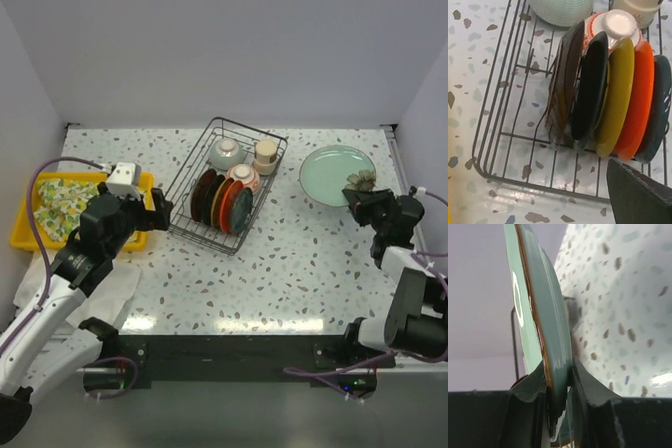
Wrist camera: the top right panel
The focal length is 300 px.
In this photo, of the spot at (457, 217) and the dish rack at (488, 123), the one closer to the camera is the spot at (457, 217).
Measured from the camera, the red-patterned bowl at (617, 22) is 42.5 centimeters away.
When the spot at (602, 85) and the spot at (550, 210) are compared by distance to the camera, the closer is the spot at (602, 85).
The z-distance from the camera to the spot at (578, 187) is 39.4 centimeters.
The spot at (483, 189) sits 36.3 centimeters from the camera.
The direct distance between the spot at (602, 85) and the red-patterned bowl at (617, 22) works out to 16.5 centimeters.
The camera's distance to the spot at (644, 23) is greater than its distance to the spot at (458, 187) by 14.4 centimeters.
